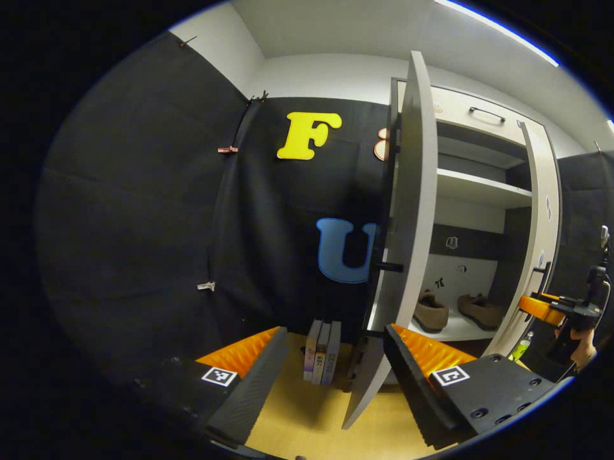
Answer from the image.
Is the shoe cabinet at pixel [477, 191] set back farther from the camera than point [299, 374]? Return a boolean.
false
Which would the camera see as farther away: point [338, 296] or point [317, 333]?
point [338, 296]
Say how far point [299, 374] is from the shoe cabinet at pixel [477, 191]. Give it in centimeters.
94.9
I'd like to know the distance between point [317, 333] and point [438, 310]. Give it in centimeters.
37.1
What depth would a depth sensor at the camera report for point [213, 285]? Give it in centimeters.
86.6
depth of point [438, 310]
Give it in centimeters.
41.9
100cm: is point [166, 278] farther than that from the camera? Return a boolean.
false
